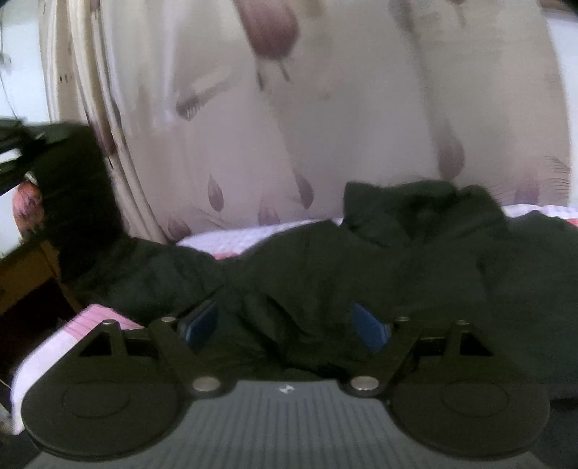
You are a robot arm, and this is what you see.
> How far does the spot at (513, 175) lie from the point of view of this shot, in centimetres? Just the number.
28.2
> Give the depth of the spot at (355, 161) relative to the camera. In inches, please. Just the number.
16.2
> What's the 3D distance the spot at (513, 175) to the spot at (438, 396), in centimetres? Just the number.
39.0
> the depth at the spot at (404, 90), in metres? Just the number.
0.309
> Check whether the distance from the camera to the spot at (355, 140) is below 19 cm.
nope
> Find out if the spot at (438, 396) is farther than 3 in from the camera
nope
